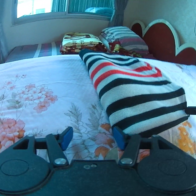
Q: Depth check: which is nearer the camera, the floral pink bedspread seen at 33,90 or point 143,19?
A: floral pink bedspread seen at 33,90
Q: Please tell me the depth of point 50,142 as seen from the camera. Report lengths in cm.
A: 8.2
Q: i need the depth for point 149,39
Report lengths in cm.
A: 137.5
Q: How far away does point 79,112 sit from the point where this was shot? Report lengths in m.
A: 0.193
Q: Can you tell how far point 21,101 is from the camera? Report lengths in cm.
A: 18.6
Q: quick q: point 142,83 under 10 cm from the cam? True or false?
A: false
